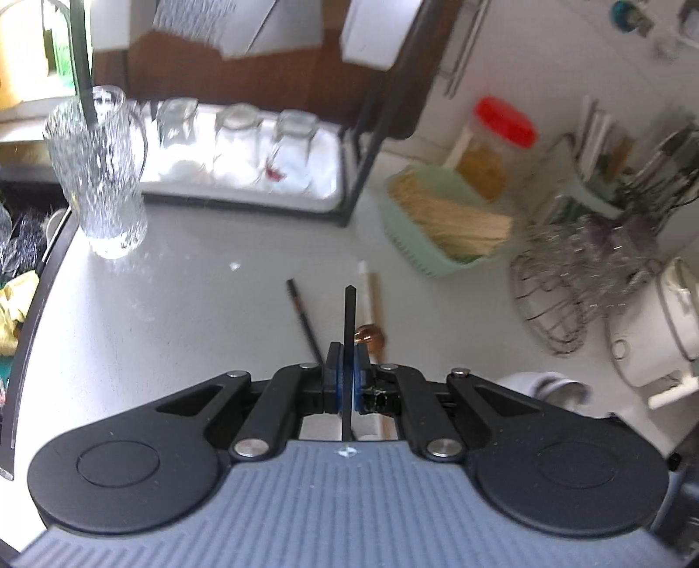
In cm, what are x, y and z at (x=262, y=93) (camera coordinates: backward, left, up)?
(-31.4, 9.6, 20.0)

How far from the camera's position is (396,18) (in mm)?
189

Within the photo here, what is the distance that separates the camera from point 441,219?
347 mm

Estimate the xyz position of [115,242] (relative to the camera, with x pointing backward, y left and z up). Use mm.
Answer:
(-263, 230, 32)

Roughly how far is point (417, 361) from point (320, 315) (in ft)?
0.351

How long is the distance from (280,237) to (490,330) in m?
0.265

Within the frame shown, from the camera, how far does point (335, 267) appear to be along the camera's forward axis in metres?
0.347

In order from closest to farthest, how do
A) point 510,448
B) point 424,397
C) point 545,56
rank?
point 510,448 < point 424,397 < point 545,56

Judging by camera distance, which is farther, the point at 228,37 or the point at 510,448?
the point at 228,37

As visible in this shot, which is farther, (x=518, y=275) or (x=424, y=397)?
(x=518, y=275)

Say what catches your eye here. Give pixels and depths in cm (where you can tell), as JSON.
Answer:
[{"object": "black chopstick", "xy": [348, 345]}, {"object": "pale utensil", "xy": [367, 294], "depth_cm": 33.6}, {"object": "grey counter", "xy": [175, 306], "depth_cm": 27.3}, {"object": "textured glass", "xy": [98, 175]}]

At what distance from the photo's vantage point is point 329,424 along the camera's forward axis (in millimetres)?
259

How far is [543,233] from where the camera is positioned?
1.233 feet

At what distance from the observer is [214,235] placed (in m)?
0.324

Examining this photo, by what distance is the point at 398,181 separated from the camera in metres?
0.362

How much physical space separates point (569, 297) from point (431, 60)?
0.402 meters

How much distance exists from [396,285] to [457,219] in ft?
0.324

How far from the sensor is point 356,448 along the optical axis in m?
0.060
